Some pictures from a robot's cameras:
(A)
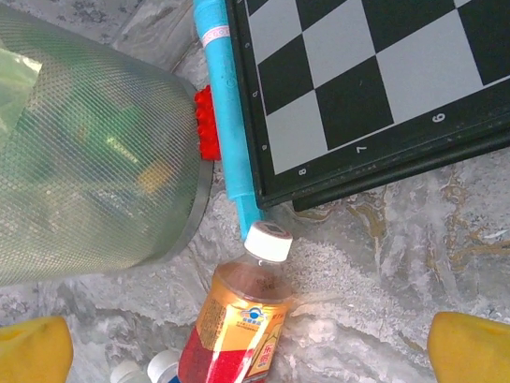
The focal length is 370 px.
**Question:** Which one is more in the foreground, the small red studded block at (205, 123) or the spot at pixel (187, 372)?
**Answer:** spot at pixel (187, 372)

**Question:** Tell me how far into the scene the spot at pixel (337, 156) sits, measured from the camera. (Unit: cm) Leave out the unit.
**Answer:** 20.4

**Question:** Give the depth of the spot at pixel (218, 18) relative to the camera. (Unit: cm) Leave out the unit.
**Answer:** 29.4

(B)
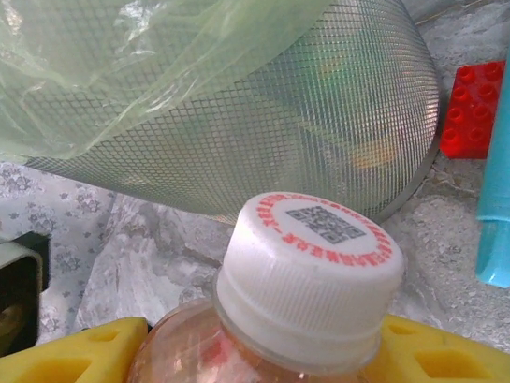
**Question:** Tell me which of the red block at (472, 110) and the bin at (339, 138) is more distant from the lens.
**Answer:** red block

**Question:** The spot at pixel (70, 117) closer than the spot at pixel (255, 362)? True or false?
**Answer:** False

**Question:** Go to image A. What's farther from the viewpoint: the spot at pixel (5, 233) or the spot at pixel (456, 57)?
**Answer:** spot at pixel (5, 233)

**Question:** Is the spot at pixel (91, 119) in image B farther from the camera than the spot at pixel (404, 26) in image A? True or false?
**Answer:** False

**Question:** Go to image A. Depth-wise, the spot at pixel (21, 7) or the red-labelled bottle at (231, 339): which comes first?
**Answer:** red-labelled bottle at (231, 339)

